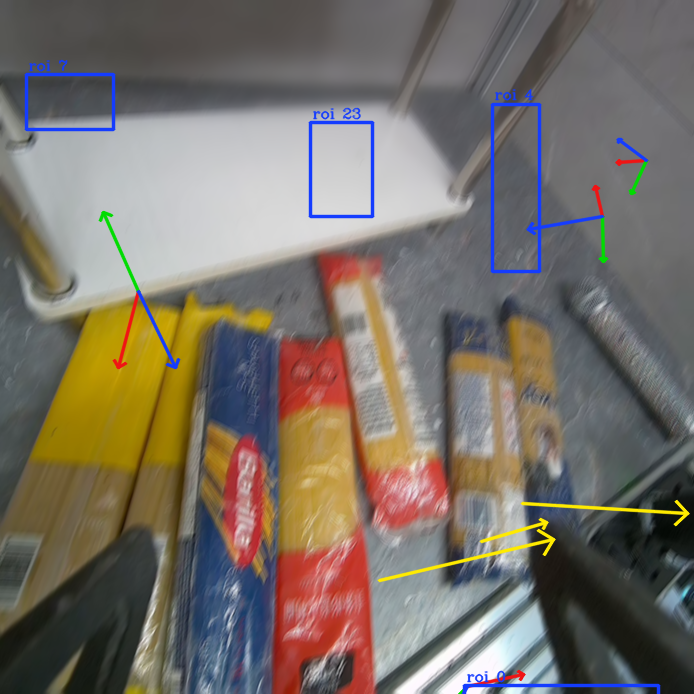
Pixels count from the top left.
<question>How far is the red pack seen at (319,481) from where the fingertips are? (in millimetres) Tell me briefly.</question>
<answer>Looks like 249 millimeters.</answer>
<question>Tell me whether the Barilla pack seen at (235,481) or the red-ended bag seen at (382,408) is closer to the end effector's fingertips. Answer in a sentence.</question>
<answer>The Barilla pack is nearer.</answer>
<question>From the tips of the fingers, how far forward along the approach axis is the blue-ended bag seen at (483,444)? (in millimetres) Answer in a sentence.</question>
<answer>The blue-ended bag seen at (483,444) is 244 millimeters ahead.</answer>
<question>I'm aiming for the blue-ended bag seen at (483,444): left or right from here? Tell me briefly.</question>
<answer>Should be right.</answer>
